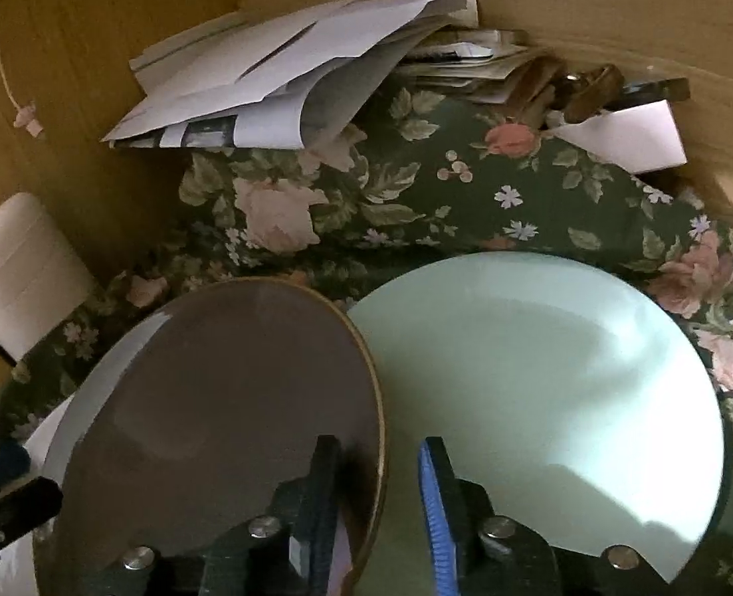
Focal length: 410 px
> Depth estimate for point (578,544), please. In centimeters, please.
11.0 cm
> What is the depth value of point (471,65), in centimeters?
15.3 cm
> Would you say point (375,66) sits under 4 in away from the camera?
No
